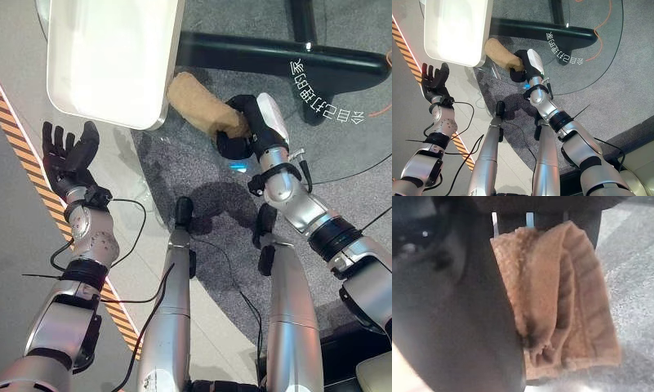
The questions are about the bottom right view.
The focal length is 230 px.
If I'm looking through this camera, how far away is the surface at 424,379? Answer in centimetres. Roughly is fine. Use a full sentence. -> The surface at 424,379 is at a depth of 7cm.
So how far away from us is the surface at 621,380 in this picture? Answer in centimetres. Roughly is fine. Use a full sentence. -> The camera sees the surface at 621,380 at a depth of 47cm.
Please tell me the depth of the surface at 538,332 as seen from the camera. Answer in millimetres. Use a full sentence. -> In camera coordinates, the surface at 538,332 has a depth of 87mm.
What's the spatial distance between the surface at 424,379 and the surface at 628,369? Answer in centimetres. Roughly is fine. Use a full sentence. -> The vector from the surface at 424,379 to the surface at 628,369 has a length of 47cm.
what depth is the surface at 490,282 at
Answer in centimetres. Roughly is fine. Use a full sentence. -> The surface at 490,282 has a depth from the camera of 6cm.
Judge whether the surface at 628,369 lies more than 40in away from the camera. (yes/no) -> No
